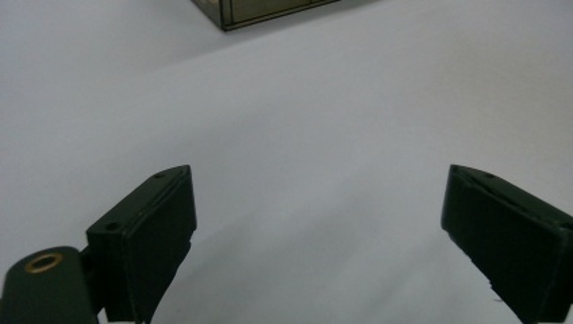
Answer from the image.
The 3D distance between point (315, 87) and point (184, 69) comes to 0.084 meters.
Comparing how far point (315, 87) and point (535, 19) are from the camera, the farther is point (535, 19).
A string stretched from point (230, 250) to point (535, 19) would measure 0.339 meters.
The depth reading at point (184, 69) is 0.186 meters.
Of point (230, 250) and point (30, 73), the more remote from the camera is point (30, 73).
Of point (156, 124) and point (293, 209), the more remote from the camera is point (156, 124).
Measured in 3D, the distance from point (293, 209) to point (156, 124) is 0.088 meters.
